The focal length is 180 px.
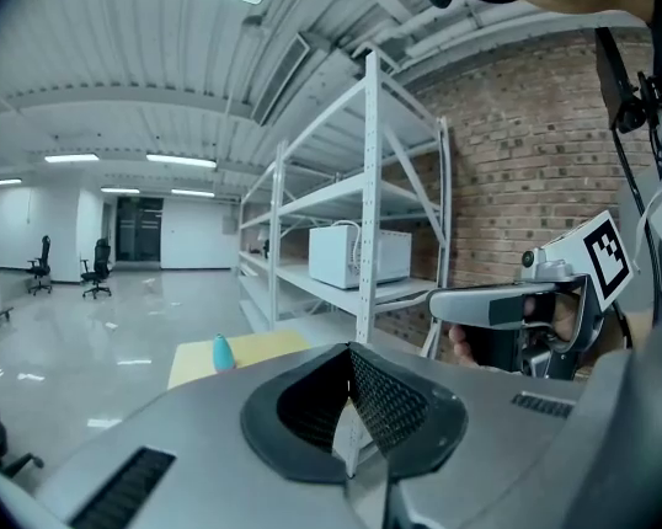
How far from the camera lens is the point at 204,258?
18.653 ft

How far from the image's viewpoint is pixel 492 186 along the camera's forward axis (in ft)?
2.306

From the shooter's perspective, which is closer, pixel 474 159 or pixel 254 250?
pixel 474 159

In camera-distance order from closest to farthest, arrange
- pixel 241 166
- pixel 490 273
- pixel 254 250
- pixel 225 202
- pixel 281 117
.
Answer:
pixel 490 273, pixel 281 117, pixel 254 250, pixel 241 166, pixel 225 202

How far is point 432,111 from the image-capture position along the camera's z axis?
902 millimetres

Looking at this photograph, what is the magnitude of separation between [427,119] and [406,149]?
11.02 inches

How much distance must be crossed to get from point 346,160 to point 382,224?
0.566m

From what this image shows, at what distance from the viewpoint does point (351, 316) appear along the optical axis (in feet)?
5.067

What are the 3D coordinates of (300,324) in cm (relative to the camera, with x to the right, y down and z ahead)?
(-22.8, 45.0, 137.2)

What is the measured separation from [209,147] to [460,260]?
4.082 metres

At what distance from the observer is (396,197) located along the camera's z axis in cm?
73.2

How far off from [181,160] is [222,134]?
84.6 centimetres

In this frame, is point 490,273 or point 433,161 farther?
point 433,161

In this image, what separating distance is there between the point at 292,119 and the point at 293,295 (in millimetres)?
1924

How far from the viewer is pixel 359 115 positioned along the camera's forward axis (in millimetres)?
735

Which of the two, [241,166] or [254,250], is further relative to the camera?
[241,166]

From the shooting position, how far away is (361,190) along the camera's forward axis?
0.585 m

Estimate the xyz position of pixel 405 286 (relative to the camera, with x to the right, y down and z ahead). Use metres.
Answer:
(0.345, 0.103, 0.826)

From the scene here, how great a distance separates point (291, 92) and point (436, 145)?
149.0cm

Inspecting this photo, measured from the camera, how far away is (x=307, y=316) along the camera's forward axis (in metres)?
1.522

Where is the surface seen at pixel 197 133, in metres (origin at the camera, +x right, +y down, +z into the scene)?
(-2.186, -2.055, 2.239)

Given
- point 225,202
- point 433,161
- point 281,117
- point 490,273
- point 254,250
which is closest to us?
point 490,273

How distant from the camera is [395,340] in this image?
113.9cm
